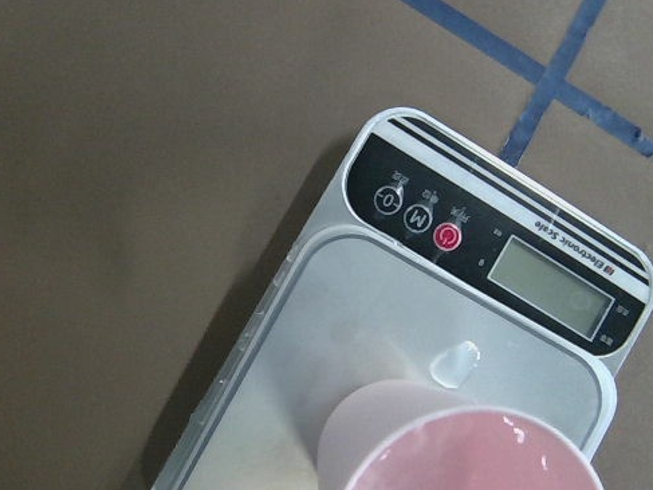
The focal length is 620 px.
Query: The surface at (453, 309): less than 0.15 metres from camera?
1: No 2: Yes
Result: 1
Query: Give an estimate of the distance between the surface at (432, 300) and the surface at (453, 309). No need to be exact.
Result: 0.01 metres.
Query: What is the depth value of the surface at (369, 155)?
1: 0.26 metres 2: 0.55 metres 3: 2.53 metres 4: 1.18 metres
Result: 1
Query: Range to the surface at (498, 227)?
1: 0.26 metres 2: 0.06 metres 3: 0.13 metres 4: 0.55 metres
Result: 1
Query: Tell me the distance between the camera and the surface at (432, 300).
1: 0.26 metres 2: 0.17 metres
Result: 1
Query: For this image, determine the depth of the surface at (31, 168).
1: 0.15 metres 2: 0.08 metres 3: 0.25 metres
Result: 3
Query: How far back from the lens is the surface at (594, 291)?
1: 0.50 metres 2: 0.27 metres
Result: 2
